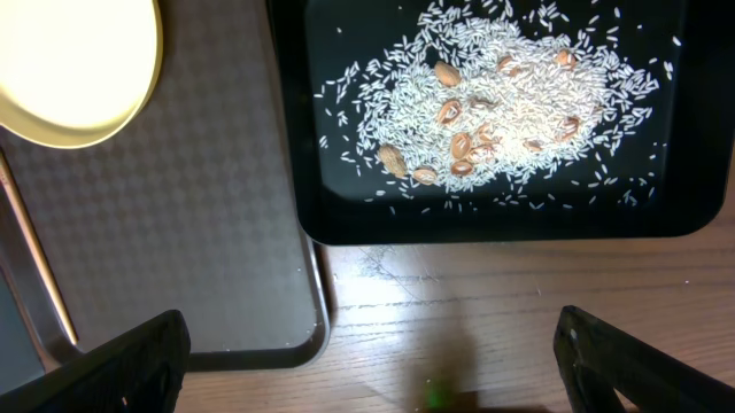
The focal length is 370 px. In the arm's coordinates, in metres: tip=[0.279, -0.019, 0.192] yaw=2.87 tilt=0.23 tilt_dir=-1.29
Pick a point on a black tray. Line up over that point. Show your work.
Black tray: pixel (690, 125)
Spot straight below the gripper: (397, 190)
Error right in the picture ≈ 0.193 m
Error up in the picture ≈ 0.051 m
Picture right, in the arm's axes = (cos(yaw), sin(yaw)) = (cos(2.87), sin(2.87)) = (-0.963, 0.268)
Picture up, in the arm's axes = (-sin(yaw), cos(yaw)) = (-0.268, -0.963)
Move = error right * picture right + error up * picture up = 0.193 * (-0.963, 0.268) + 0.051 * (-0.268, -0.963) = (-0.200, 0.003) m
New position = tip + move = (0.279, -0.019) + (-0.200, 0.003) = (0.079, -0.016) m
Distance to move = sqrt((-0.200)^2 + 0.003^2) = 0.200 m
Already lined up (within 0.02 m)? 0.200 >= 0.02, so no
